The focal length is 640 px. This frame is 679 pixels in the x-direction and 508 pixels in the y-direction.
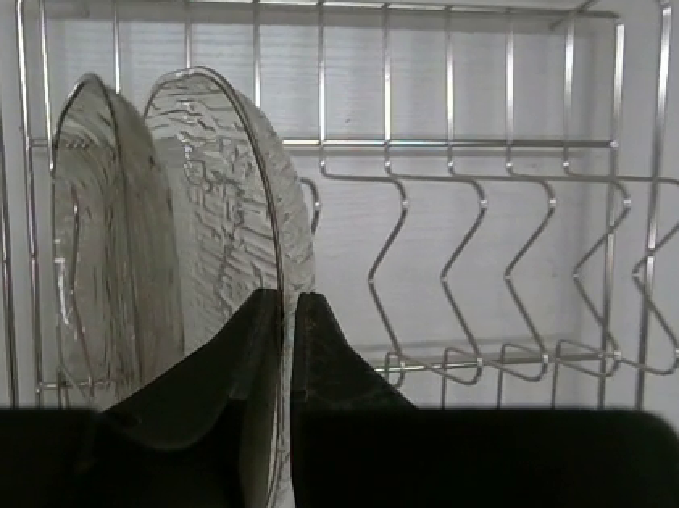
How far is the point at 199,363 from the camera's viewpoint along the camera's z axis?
9.7 cm

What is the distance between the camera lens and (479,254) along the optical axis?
0.337 m

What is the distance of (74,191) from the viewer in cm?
22.2

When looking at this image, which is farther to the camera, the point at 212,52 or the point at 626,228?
the point at 626,228

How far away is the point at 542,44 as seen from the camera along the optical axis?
12.87 inches

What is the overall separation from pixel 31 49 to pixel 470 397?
0.280 meters

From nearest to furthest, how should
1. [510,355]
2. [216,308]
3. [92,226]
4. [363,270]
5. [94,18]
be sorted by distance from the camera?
[216,308] → [92,226] → [94,18] → [363,270] → [510,355]

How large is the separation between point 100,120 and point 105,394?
0.103 meters

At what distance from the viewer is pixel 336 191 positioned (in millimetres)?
316

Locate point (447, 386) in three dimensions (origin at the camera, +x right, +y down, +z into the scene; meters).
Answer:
(0.058, 0.071, 0.344)

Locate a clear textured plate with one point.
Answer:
(229, 187)

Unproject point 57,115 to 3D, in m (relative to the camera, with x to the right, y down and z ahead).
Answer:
(-0.131, -0.064, 0.286)

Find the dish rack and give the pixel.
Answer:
(516,231)

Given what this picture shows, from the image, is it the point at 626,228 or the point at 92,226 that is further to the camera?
the point at 626,228

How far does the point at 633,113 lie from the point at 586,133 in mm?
29

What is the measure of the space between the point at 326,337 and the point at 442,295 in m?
0.233

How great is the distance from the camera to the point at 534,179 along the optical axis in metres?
0.337

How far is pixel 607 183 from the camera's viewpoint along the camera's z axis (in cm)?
34.6

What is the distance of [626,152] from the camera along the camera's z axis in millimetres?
346
